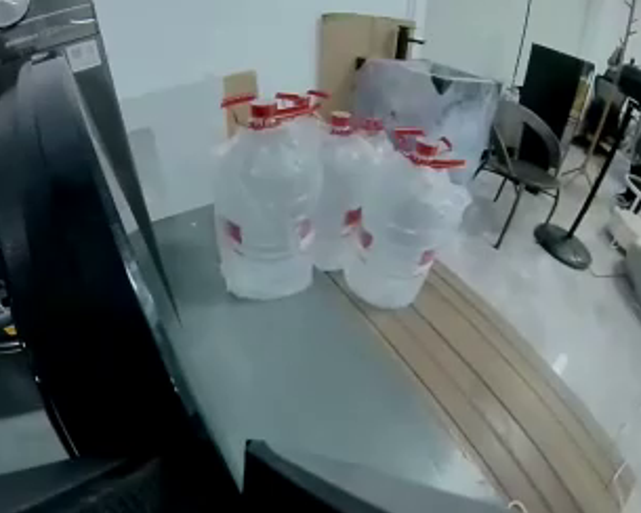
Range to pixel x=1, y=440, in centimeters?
Looks like 44.4 centimeters.
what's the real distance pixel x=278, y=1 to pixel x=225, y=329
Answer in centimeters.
My estimate is 132.3 centimeters.
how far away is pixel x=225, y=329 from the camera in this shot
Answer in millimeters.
Looks like 828 millimeters.
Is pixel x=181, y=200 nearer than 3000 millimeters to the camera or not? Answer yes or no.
yes
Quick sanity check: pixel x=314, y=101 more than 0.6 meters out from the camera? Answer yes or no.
yes
